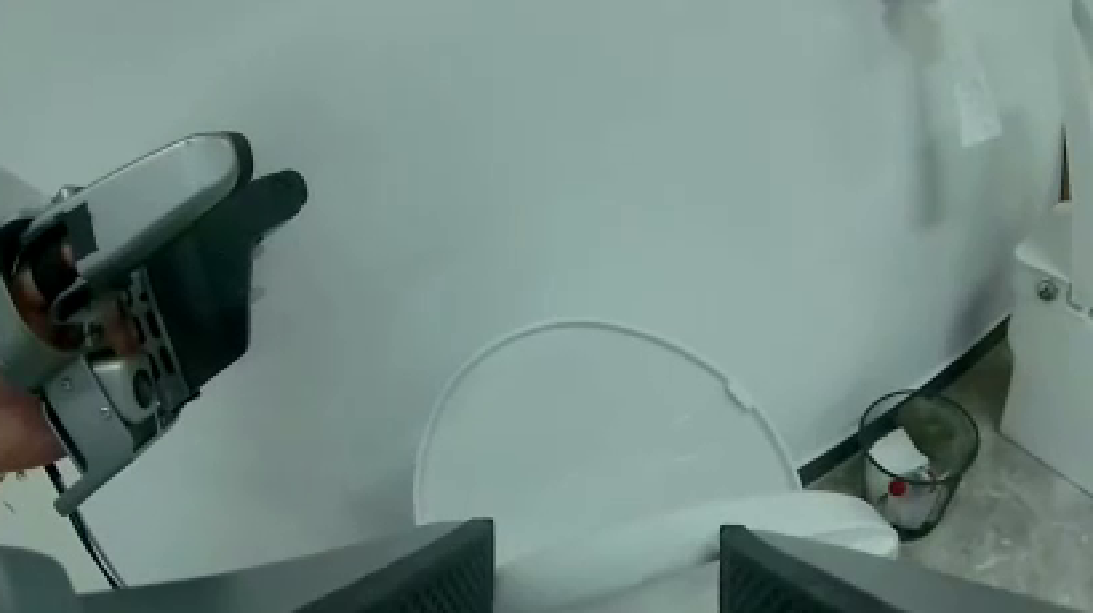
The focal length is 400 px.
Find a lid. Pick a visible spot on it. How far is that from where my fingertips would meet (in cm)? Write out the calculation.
Where the fingertips would meet: at (576, 518), depth: about 10.7 cm
Lid: at (579, 425), depth: about 30.3 cm
Forward = object depth - fingertip depth = 30.3 - 10.7 = 19.6 cm
Right of the fingertips: about -0.9 cm
Down from the fingertips: about 2.1 cm
Total distance = sqrt(forward^2 + right^2 + down^2) = sqrt(19.6^2 + (-0.9)^2 + 2.1^2) = 19.7 cm
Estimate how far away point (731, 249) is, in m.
0.589
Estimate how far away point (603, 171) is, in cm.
49.6
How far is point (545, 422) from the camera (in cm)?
29.8
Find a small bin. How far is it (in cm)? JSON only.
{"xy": [939, 441], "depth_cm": 78.3}
